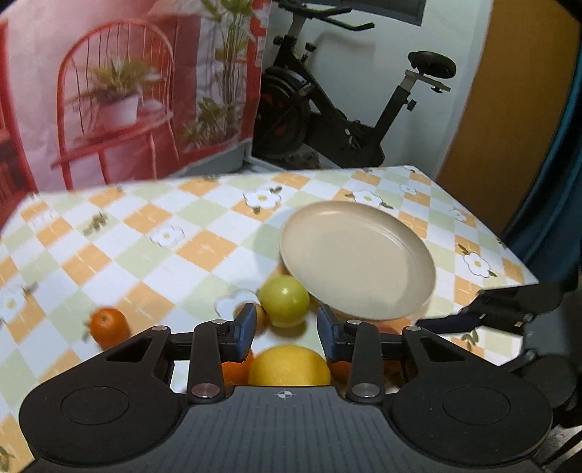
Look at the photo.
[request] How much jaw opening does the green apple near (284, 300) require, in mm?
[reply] Around 40 mm
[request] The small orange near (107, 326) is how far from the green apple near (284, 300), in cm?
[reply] Around 15.8 cm
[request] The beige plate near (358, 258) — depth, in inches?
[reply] Around 12.9 in
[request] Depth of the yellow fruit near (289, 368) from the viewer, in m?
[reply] Around 0.171 m
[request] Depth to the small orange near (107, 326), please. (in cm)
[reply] Around 19.2 cm
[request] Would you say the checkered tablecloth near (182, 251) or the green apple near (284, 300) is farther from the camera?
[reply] The checkered tablecloth
